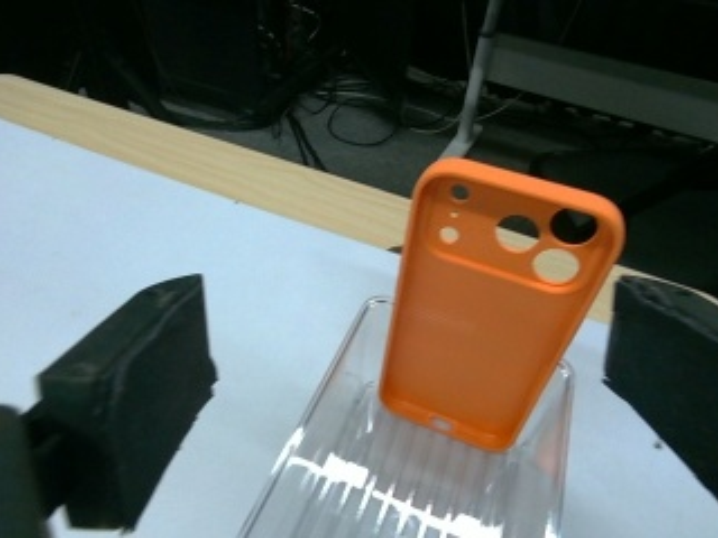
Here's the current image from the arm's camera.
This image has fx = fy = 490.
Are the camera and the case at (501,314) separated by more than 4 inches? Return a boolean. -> True
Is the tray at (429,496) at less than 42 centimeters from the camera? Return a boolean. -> True
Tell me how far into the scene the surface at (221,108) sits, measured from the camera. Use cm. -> Roughly 165.1 centimeters from the viewpoint.
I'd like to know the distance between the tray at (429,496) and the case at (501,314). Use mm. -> Estimated: 105 millimeters.
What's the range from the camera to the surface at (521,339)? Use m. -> I'd say 0.210 meters.
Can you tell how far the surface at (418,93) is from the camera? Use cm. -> Roughly 197.2 centimeters.
